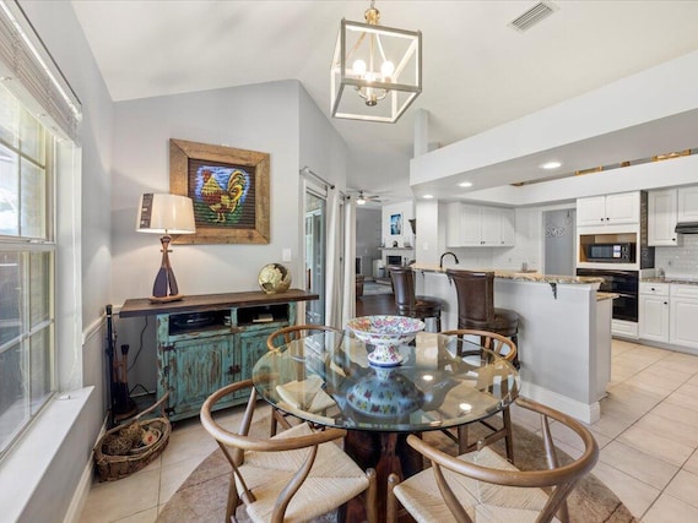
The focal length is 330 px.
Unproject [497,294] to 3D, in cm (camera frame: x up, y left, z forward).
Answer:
(-33, -147, 315)

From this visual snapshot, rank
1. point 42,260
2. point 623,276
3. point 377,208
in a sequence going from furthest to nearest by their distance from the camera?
point 377,208, point 623,276, point 42,260

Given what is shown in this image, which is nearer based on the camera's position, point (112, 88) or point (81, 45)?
point (81, 45)

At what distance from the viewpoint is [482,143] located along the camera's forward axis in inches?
115

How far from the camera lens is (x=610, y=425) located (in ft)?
7.66

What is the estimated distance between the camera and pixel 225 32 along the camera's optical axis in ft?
7.13

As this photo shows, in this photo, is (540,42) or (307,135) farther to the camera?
(307,135)

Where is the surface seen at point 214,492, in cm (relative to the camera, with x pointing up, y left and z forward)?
(-122, 70, 177)

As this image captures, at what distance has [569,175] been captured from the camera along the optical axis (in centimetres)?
545

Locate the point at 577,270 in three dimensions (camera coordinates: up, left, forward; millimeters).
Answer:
(-139, -3626, 4999)

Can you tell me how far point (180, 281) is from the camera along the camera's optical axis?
111 inches

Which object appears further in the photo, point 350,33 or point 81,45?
point 350,33

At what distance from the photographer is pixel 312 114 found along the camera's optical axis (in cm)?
364

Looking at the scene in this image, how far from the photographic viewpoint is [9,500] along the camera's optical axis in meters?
1.05

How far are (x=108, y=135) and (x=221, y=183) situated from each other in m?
0.81

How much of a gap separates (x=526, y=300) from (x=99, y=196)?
3.36m

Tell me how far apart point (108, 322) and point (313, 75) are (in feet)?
8.65

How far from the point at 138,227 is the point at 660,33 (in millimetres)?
3891

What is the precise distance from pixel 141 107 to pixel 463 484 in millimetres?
3212

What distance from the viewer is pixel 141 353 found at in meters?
2.69

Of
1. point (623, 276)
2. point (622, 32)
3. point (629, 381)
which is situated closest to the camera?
point (622, 32)

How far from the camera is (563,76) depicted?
2.80 meters

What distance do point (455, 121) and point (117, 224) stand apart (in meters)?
3.62
